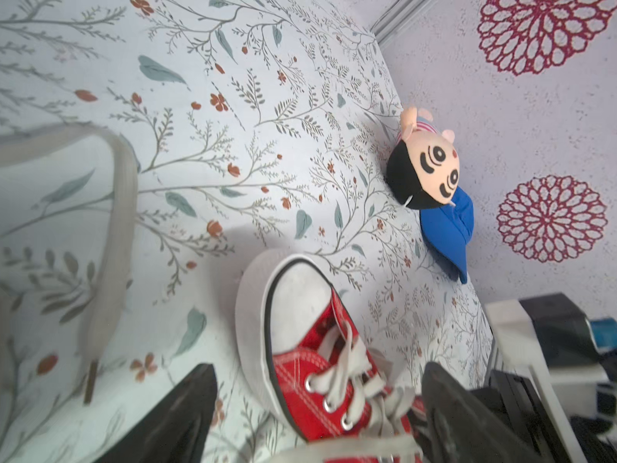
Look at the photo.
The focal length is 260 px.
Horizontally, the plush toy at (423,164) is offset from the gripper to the right.
